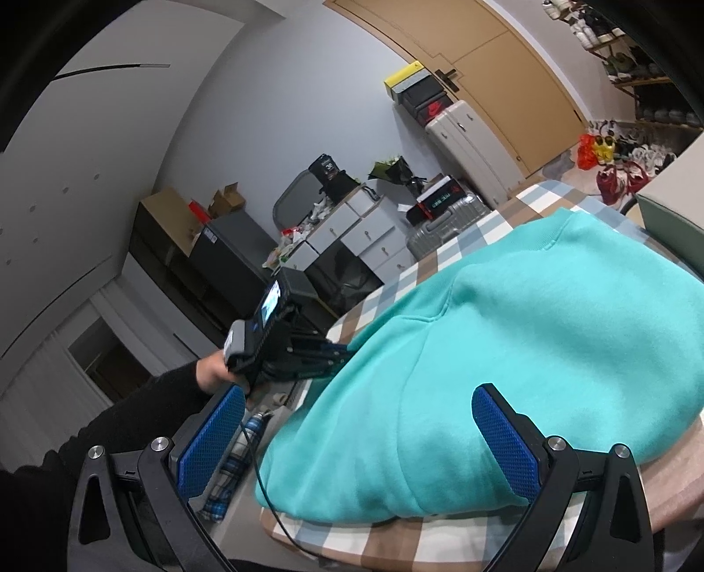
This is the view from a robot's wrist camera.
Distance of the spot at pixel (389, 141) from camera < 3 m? yes
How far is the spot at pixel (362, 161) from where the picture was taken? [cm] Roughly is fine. 177 cm
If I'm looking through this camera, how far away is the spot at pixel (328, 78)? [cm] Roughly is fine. 144 cm
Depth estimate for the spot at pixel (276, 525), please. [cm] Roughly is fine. 29 cm
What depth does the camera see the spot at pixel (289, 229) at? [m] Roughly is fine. 1.88 m
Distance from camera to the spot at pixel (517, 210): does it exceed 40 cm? yes
